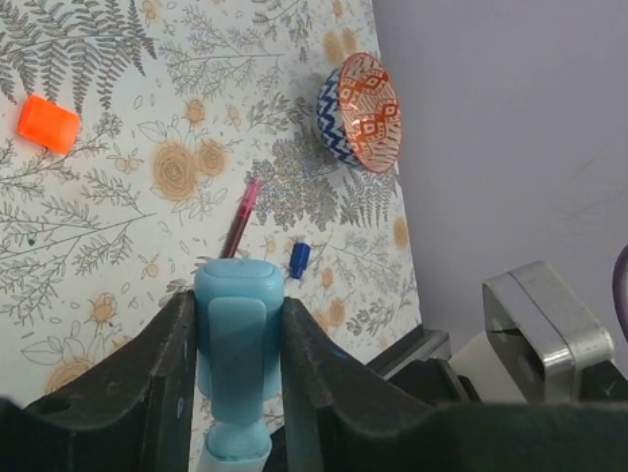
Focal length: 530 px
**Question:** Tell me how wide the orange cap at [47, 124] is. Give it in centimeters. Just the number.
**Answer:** 3.3

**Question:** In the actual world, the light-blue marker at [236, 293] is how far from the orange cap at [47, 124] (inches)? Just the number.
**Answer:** 8.9

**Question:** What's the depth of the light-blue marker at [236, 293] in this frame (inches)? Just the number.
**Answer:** 5.4

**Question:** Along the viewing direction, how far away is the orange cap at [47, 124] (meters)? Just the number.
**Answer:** 0.312

